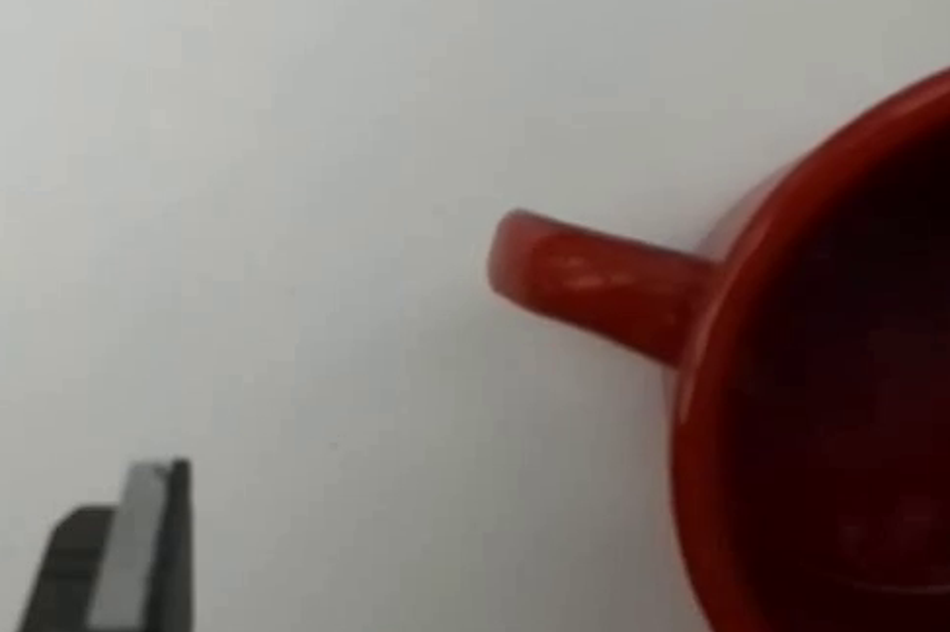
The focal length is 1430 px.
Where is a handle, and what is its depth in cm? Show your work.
Pixel: (599, 279)
Opposite edges: (576, 329), (613, 236)
Span in the image = √((613 - 576)² + (329 - 236)²) = 100 px
Real span ≈ 1.3 cm
Depth = focal length · real span / span in the image = 1430 · 1.3 / 100 = 18.6 cm
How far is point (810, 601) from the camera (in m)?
0.225
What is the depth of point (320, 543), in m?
0.255
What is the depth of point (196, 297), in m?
0.254
